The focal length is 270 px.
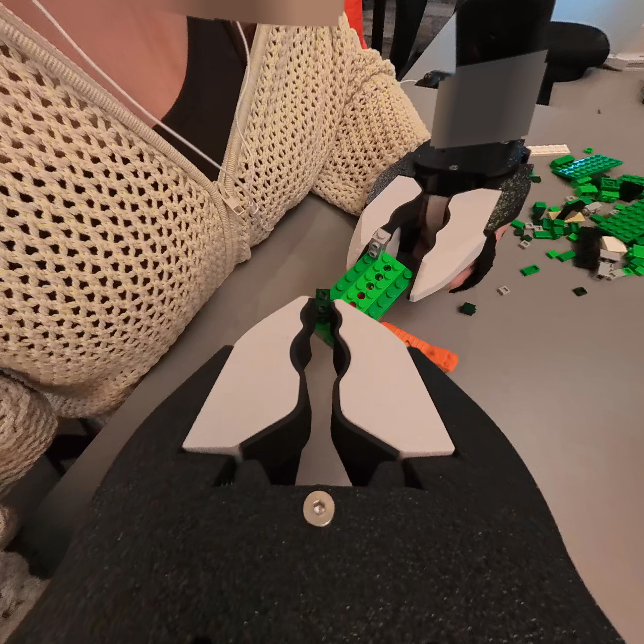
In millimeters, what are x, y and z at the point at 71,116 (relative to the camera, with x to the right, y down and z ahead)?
(-133, -110, 144)

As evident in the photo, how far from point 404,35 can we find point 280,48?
107.0 cm

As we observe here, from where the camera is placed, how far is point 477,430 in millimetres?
68

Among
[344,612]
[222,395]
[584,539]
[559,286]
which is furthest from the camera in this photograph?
[559,286]

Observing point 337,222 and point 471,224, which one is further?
point 337,222

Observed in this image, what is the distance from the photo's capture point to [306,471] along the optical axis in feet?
0.683

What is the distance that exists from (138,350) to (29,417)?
75 millimetres

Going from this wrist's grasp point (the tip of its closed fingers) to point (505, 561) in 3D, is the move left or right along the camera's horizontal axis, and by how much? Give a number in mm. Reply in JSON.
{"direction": "right", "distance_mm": 30}

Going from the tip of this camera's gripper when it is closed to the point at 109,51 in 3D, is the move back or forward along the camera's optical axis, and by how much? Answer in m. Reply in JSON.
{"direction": "forward", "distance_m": 0.018}

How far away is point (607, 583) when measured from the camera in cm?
16.7

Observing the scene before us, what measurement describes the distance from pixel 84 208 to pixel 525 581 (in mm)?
232

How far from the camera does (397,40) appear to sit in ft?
3.075

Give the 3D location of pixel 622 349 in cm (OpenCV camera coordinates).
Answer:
(25.6, 2.3, 23.0)

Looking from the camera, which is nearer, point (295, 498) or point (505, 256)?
point (295, 498)

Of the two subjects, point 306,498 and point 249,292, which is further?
point 249,292

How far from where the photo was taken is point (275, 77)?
0.231 metres

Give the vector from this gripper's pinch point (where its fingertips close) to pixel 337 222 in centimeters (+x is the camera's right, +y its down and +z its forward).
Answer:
(1.9, -11.0, 18.2)

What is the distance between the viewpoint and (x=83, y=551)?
47 mm

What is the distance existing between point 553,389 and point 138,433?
281 millimetres

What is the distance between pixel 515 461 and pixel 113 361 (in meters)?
0.251

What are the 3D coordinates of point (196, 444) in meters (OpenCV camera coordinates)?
(-0.029, 0.029, 0.064)

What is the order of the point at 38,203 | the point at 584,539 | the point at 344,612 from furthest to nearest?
the point at 584,539 > the point at 38,203 > the point at 344,612

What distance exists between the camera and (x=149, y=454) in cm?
6.1

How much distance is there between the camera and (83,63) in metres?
0.156

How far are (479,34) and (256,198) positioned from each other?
7.40 inches

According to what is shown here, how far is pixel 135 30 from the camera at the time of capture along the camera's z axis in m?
0.168

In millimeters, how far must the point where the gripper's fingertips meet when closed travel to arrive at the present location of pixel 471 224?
103
